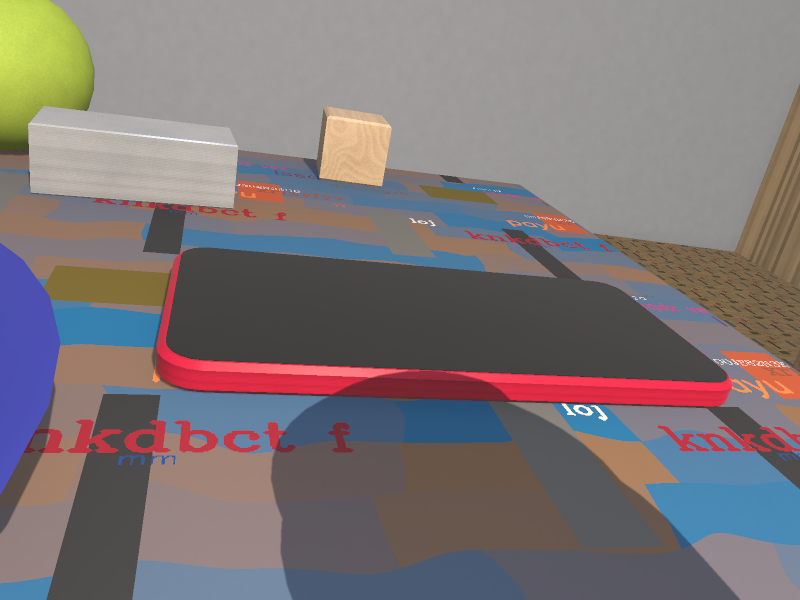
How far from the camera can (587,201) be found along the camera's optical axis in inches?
158.34

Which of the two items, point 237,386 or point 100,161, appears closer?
point 237,386

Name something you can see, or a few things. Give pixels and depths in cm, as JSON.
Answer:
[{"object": "phone", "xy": [418, 335], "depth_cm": 18.2}]

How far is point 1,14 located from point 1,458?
0.243 m

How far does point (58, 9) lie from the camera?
0.289 m

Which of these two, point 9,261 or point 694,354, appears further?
point 694,354

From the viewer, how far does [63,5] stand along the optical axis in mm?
3195

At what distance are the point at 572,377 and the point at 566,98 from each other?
3.852m

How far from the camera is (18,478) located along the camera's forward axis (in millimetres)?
119

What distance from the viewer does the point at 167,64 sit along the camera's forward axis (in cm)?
336.7

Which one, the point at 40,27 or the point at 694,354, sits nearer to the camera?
the point at 694,354

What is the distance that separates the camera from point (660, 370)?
7.42 inches

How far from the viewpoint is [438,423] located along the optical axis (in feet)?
0.521

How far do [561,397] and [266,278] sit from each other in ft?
0.296

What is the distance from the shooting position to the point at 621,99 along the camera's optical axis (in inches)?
149.60

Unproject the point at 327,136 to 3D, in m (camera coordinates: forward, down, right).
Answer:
(0.345, -0.083, -0.037)

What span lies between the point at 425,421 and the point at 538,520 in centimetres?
3.6

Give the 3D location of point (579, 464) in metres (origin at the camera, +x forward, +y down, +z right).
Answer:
(0.153, 0.037, 0.041)
